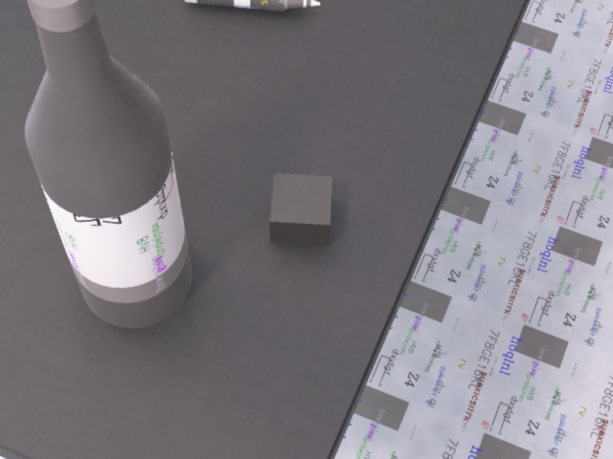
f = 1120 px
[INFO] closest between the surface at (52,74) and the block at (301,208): the surface at (52,74)
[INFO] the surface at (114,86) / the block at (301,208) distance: 22.7 centimeters
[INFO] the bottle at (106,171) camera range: 58.5 centimeters
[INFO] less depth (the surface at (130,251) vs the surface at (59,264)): the surface at (130,251)
